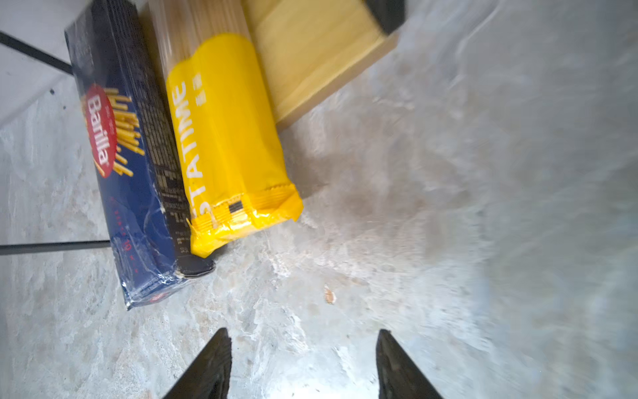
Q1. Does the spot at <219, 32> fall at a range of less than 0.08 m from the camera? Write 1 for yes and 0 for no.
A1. 0

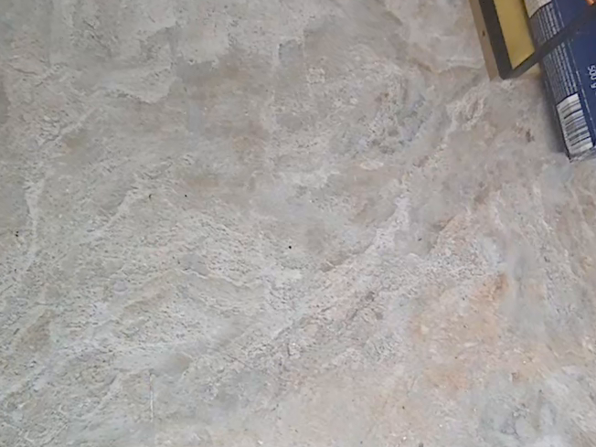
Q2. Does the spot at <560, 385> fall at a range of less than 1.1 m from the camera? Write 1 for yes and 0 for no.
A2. 1

